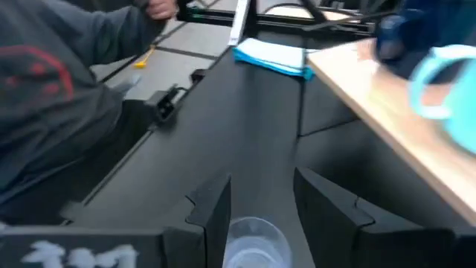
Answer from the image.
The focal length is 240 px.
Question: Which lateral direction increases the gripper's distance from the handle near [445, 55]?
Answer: left

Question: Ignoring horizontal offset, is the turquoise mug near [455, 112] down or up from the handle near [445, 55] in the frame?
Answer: down

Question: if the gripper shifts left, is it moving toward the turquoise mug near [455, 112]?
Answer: nope

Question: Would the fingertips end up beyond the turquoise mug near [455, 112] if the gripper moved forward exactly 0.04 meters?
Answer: nope

